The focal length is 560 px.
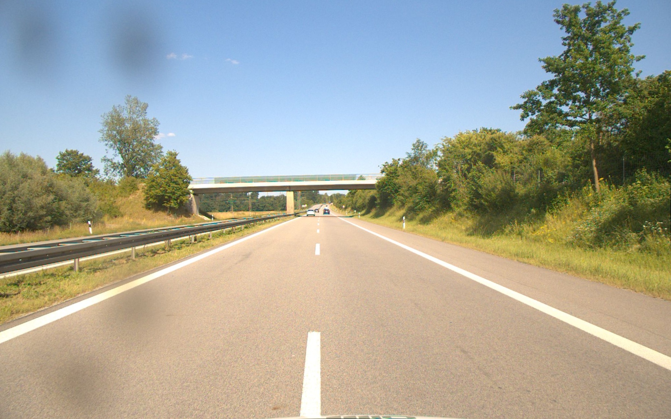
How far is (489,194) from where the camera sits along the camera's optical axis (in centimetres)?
3758

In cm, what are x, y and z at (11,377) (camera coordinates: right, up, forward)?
(-296, -147, 506)

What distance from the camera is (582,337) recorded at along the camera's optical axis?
6.74 metres

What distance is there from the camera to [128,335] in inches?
265

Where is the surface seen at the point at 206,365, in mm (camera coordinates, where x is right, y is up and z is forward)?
(-1313, -1483, 5514)

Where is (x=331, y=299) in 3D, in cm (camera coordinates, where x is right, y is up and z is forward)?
(-16, -150, 952)

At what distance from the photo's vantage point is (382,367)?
212 inches

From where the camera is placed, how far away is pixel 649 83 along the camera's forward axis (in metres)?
24.8

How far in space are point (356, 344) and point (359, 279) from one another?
19.3 ft

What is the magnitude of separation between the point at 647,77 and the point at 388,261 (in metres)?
17.4

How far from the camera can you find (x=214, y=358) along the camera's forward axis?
571 cm

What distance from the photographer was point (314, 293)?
10.1m

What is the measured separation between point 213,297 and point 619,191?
1987 centimetres

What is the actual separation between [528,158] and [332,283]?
33.8m

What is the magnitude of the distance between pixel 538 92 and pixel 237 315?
69.7ft

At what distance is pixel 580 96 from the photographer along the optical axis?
2619 centimetres

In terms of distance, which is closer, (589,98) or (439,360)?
(439,360)

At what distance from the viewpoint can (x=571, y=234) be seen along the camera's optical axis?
76.2 ft

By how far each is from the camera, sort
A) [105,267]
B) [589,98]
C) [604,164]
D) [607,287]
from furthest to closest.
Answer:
[604,164]
[589,98]
[105,267]
[607,287]

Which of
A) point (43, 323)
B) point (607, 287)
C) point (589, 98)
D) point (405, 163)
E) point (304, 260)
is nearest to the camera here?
point (43, 323)

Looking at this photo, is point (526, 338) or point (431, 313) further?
point (431, 313)

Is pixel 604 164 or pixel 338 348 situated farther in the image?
pixel 604 164

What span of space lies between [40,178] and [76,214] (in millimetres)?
10353
